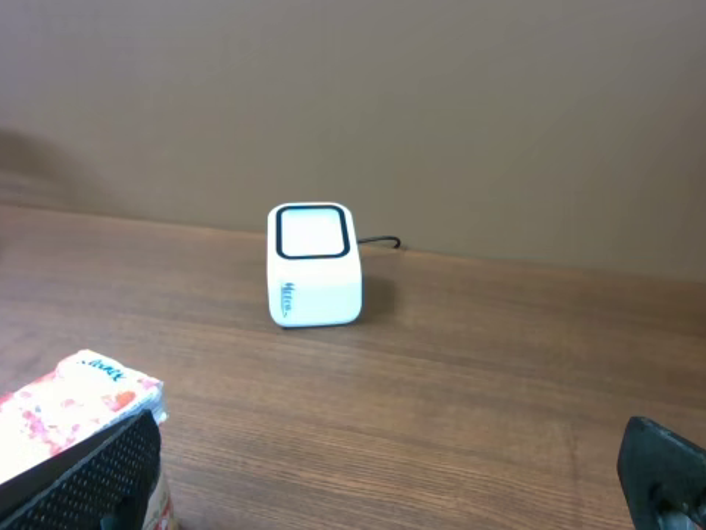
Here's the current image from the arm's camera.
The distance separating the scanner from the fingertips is 14.4 inches.
